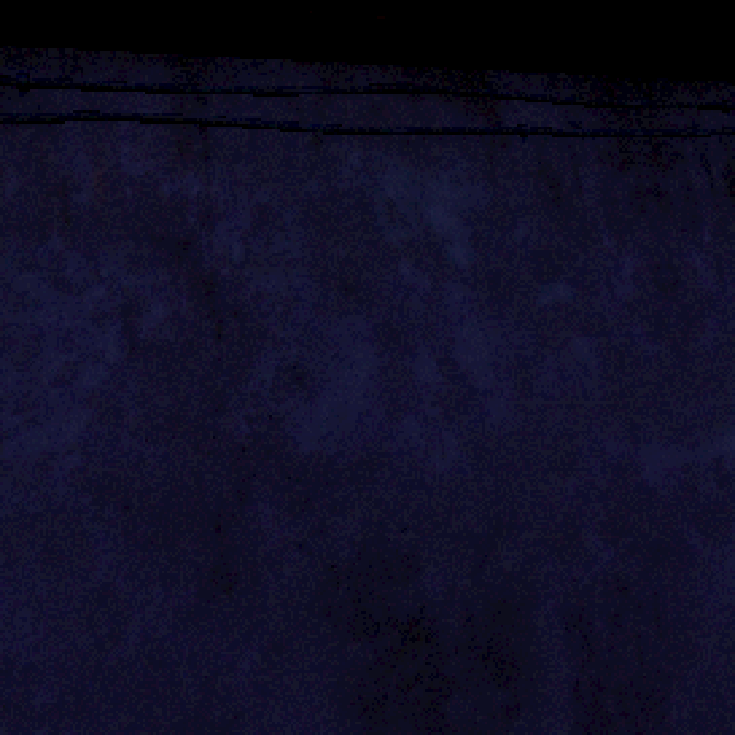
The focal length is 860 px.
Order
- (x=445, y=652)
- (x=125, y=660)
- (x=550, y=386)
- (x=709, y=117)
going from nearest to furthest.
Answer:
(x=125, y=660), (x=445, y=652), (x=550, y=386), (x=709, y=117)

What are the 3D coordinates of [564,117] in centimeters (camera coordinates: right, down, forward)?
(58, -75, 244)

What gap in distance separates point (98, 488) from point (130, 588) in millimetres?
218

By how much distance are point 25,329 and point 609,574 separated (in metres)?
1.51

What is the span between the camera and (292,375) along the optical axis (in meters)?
2.15

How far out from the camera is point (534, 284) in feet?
7.68

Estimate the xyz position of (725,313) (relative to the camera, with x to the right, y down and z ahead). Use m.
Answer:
(1.09, -0.16, 2.48)

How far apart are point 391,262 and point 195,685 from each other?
1038mm

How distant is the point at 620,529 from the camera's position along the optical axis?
7.52 feet

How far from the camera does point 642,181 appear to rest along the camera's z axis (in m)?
2.48

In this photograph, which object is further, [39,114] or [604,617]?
[604,617]

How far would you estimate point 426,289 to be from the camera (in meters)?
2.26

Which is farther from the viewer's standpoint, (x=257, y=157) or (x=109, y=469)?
(x=257, y=157)

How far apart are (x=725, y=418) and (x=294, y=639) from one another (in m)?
1.32

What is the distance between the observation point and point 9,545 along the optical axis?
1982 mm

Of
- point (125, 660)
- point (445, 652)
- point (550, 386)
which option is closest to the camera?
point (125, 660)

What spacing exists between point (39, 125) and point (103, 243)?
12.1 inches

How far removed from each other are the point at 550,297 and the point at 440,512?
0.65 metres

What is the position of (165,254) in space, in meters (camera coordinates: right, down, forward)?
(-0.45, -0.27, 2.13)

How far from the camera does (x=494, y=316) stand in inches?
90.5

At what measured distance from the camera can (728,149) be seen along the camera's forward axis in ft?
8.45

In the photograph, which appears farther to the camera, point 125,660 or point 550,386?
point 550,386

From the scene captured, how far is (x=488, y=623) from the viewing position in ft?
7.14
